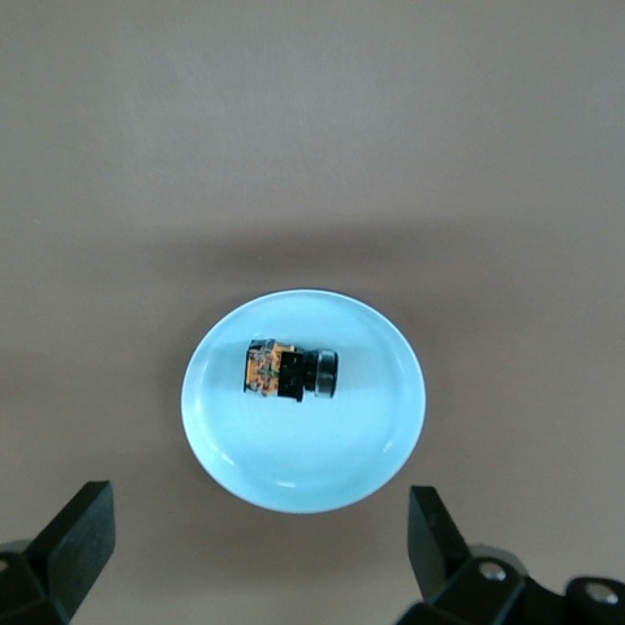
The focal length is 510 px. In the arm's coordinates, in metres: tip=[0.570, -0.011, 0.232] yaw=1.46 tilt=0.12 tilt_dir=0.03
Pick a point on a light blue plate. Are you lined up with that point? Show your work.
Light blue plate: pixel (317, 455)
Spot straight below the gripper: (276, 323)
Gap right in the image ≈ 0.032 m
Gap up in the image ≈ -0.112 m
Image right, in the arm's axes = (cos(yaw), sin(yaw)) = (cos(1.46), sin(1.46)) = (0.111, 0.994)
Image up, in the arm's axes = (-sin(yaw), cos(yaw)) = (-0.994, 0.111)
Move = gap right · image right + gap up · image up = 0.032 · (0.111, 0.994) + (-0.112) · (-0.994, 0.111) = (0.115, 0.019) m
Goal = tip + move = (0.570, -0.011) + (0.115, 0.019) = (0.685, 0.008) m
Distance to move = √(0.115² + 0.019²) = 0.117 m
Lined up (within 0.02 m)? 0.117 ≥ 0.02, so no
